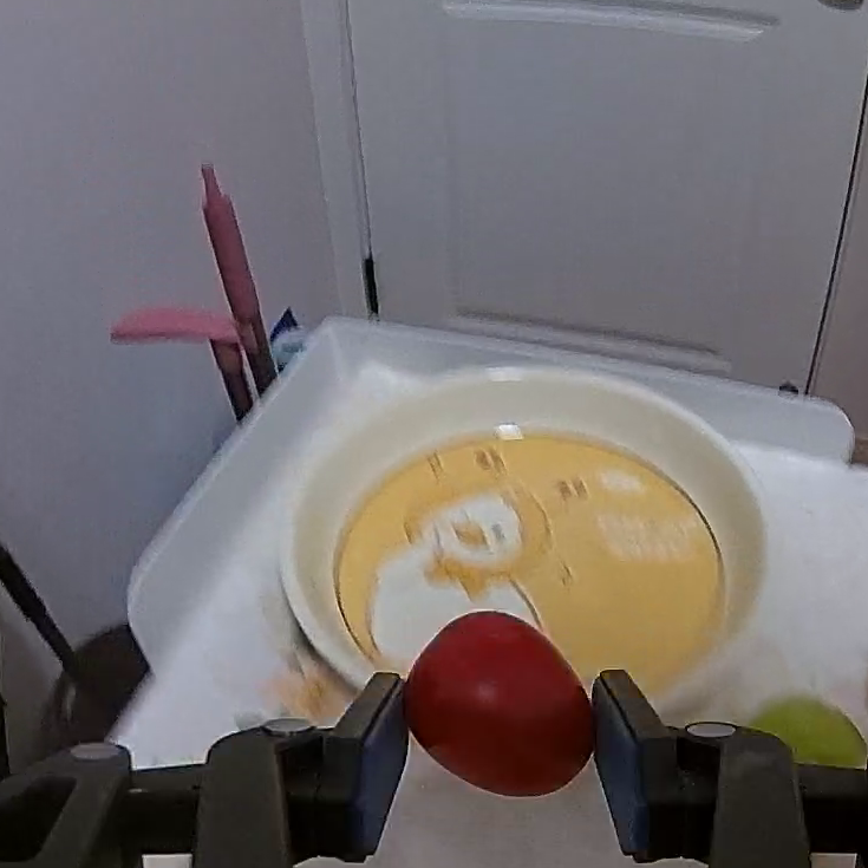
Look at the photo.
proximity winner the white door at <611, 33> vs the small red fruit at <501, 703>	the small red fruit
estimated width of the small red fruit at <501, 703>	3 centimeters
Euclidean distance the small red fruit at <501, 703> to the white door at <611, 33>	116 centimeters
